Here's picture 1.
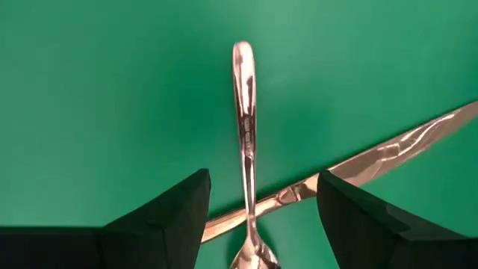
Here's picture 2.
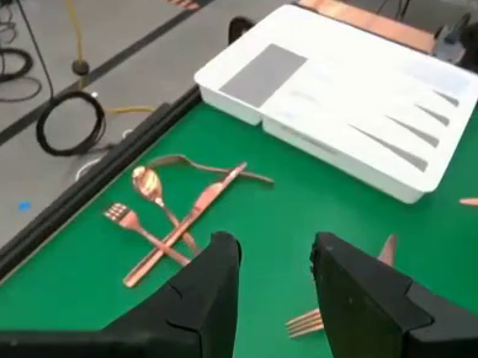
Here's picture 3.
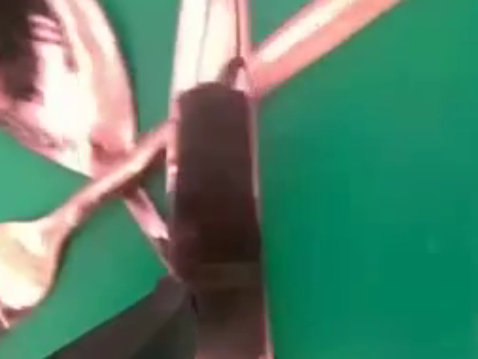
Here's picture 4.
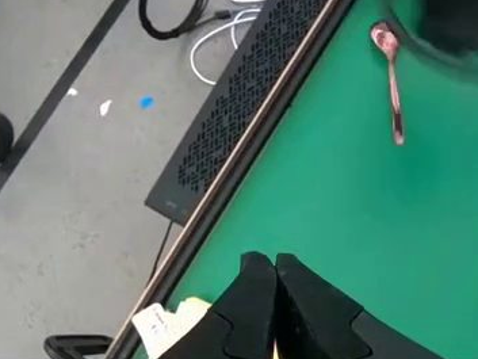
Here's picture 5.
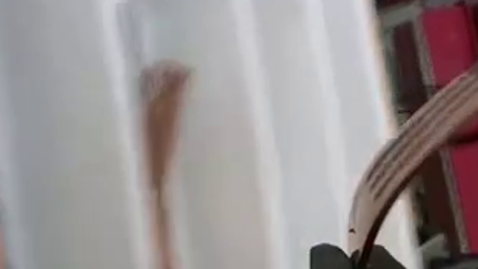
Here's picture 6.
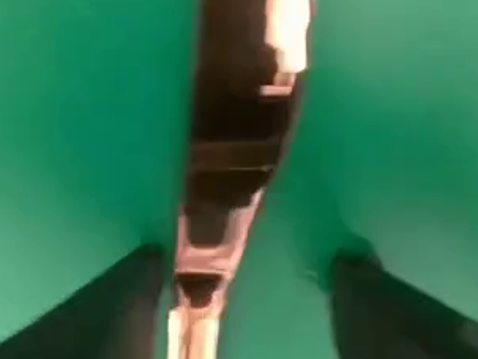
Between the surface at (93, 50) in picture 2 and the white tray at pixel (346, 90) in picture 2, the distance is 187.0 cm.
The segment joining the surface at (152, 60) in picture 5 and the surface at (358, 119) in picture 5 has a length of 12.7 cm.
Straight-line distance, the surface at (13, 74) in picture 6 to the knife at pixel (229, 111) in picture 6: 3.9 cm.
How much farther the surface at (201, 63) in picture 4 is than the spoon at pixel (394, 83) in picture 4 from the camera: 109.6 cm.
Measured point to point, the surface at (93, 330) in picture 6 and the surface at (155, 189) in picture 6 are 3.7 cm apart.
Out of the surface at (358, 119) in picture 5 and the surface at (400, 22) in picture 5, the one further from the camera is the surface at (400, 22) in picture 5.
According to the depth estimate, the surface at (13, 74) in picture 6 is 8.7 cm from the camera.
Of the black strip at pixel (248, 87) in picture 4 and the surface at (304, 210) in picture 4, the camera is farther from the black strip at pixel (248, 87) in picture 4.
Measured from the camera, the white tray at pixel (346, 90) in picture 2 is 66.7 cm away.
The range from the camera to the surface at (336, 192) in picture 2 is 55.7 cm.
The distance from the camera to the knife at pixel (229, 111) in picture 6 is 9.5 cm.
